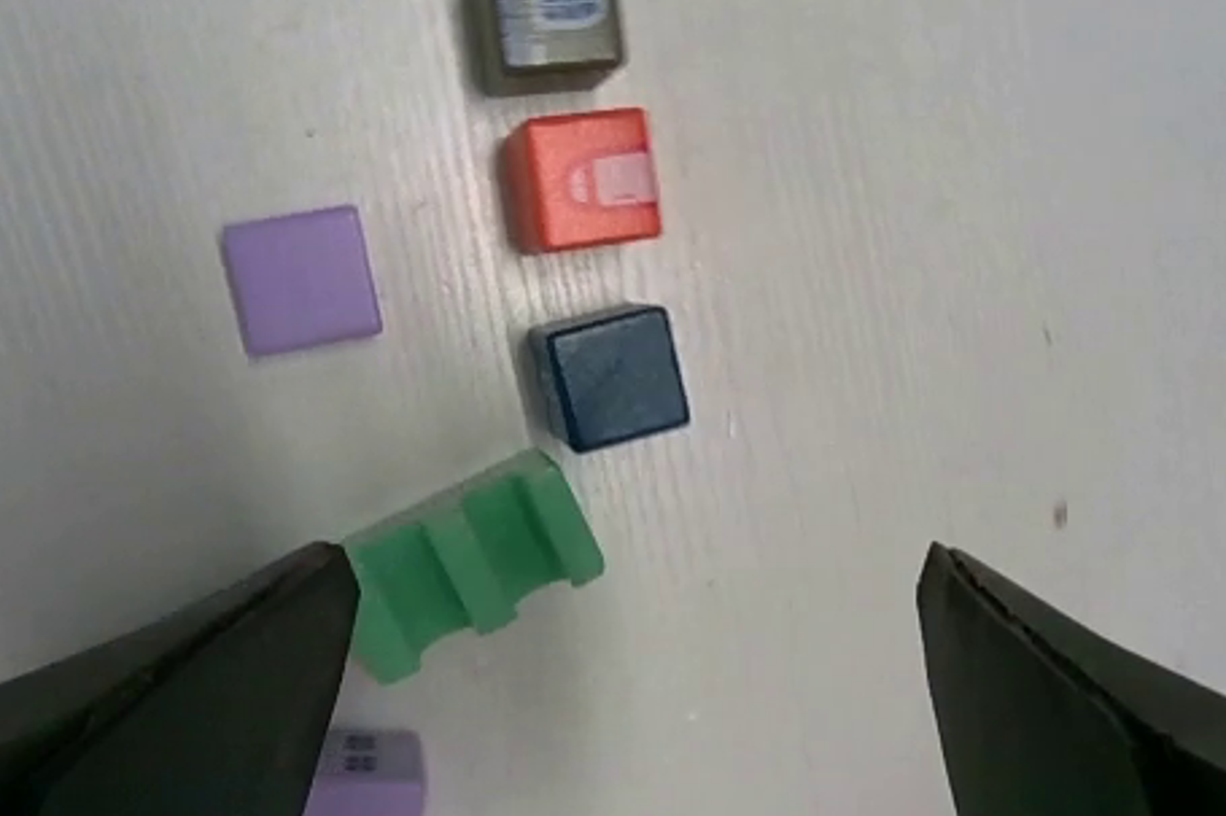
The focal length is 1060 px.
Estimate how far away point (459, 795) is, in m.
0.282
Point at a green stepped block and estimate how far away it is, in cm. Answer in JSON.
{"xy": [448, 566], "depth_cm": 24.4}
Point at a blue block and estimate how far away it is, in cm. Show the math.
Position in the image: (610, 378)
Edges: (546, 393), (678, 362)
Apparent span = √((678 − 546)² + (393 − 362)²) = 136 px
Actual span ≈ 3.2 cm
Distance = focal length × actual span ÷ apparent span = 1060 × 3.2 ÷ 136 = 24.9 cm
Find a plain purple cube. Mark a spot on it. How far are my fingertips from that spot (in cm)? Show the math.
Where the fingertips would meet: at (634, 572), depth ≈ 14.9 cm
Plain purple cube: at (297, 265), depth ≈ 23.8 cm
Ahead = object depth − fingertip depth = 23.8 − 14.9 = 8.9 cm
Right of the fingertips ≈ -8.0 cm
Down from the fingertips ≈ -6.0 cm
Distance = √(ahead² + right² + down²) = √(8.9² + (-8.0)² + (-6.0)²) = 13.4 cm
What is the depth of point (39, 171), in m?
0.233
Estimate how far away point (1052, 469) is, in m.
0.321
